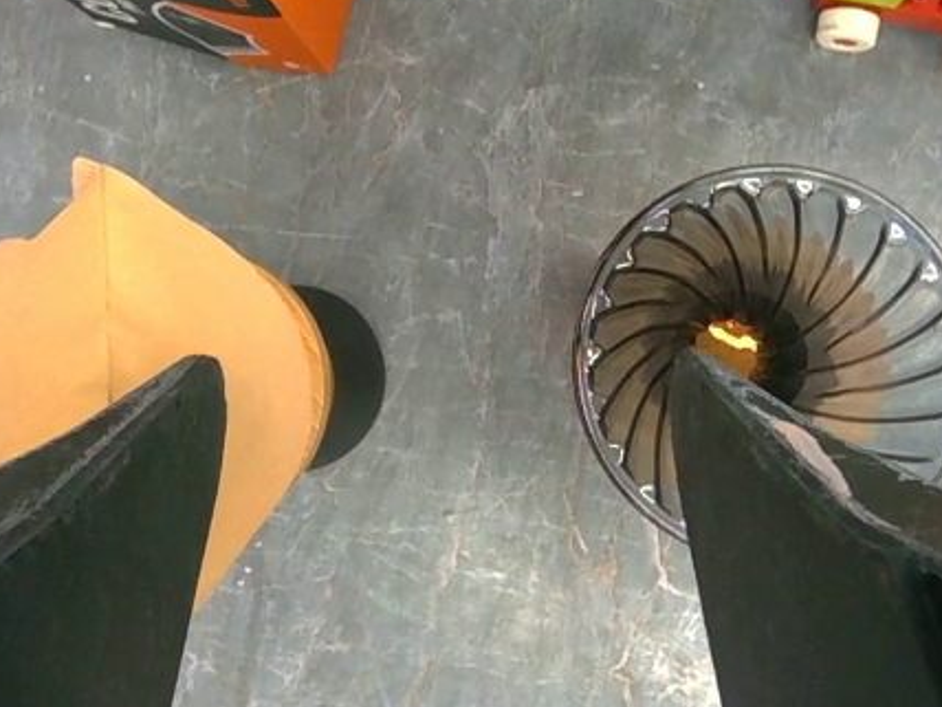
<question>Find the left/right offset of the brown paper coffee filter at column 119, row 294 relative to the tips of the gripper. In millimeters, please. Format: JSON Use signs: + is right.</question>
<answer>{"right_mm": -97}</answer>
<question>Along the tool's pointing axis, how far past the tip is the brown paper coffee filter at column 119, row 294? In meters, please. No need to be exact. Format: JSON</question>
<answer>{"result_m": 0.09}</answer>
